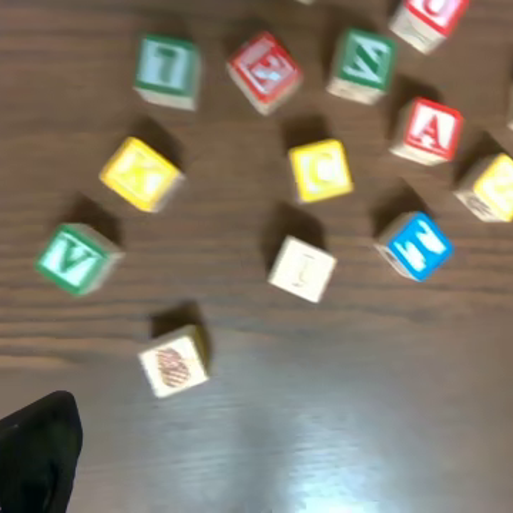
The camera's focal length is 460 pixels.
To back away from the plain wooden cube at pixel (173, 362), should the gripper move toward the left or right side of the image? Answer in JSON.
Answer: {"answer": "right"}
To carry the pale yellow block at pixel (505, 187) over to the plain wooden cube at pixel (173, 362), should the arm head toward the right side of the frame? Answer in JSON.
Answer: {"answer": "no"}
In pixel coordinates where y counts downward from the top row, which of the pale yellow block at pixel (505, 187) or the plain wooden cube at pixel (173, 362) has the smaller y value? Answer in JSON.
Answer: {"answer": "the pale yellow block"}
